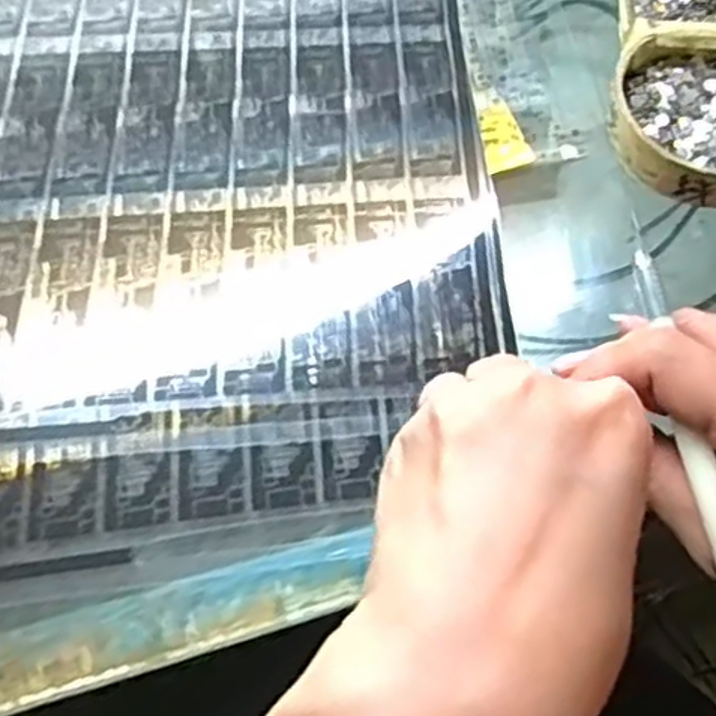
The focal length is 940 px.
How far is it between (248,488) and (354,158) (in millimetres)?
135

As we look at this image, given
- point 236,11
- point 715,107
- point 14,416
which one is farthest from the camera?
point 236,11

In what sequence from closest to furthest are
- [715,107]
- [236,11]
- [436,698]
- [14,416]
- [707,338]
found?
[436,698]
[707,338]
[14,416]
[715,107]
[236,11]

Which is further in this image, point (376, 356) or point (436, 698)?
point (376, 356)

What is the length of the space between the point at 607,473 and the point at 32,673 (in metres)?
0.185

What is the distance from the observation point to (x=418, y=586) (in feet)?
0.688

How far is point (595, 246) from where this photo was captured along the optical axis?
0.570 meters

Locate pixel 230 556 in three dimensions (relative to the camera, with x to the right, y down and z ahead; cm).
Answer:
(-3.8, 6.0, 31.2)

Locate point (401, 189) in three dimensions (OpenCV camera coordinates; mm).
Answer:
(17, -65, 359)

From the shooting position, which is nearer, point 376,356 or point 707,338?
point 707,338

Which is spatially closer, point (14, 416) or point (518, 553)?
point (518, 553)

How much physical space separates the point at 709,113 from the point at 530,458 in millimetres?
217

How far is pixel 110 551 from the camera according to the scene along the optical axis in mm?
312

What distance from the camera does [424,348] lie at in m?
0.333

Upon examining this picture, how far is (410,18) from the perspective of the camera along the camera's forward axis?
0.404m

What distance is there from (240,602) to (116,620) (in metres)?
0.036

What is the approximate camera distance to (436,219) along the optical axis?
1.156 feet

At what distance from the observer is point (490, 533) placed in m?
0.211

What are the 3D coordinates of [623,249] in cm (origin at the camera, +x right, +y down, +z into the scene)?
(16.6, -6.7, 56.4)

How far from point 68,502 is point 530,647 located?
17.4cm

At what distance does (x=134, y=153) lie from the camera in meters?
0.375

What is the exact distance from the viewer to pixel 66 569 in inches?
12.26

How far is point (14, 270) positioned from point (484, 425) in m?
0.203
